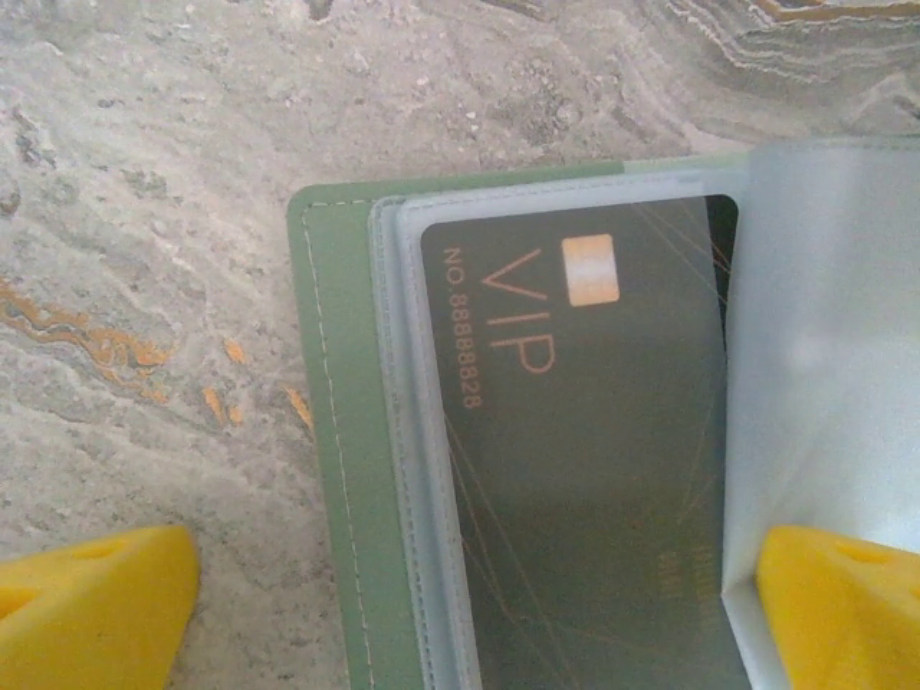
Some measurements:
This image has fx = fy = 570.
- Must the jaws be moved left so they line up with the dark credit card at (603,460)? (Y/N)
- N
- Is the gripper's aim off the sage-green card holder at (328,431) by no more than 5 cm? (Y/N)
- Y
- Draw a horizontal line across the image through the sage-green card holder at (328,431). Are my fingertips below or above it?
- below
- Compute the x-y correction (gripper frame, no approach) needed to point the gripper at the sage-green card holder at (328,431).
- 24 mm left, 20 mm up
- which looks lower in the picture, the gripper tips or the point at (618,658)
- the point at (618,658)
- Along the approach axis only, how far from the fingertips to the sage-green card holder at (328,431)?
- approximately 7 mm
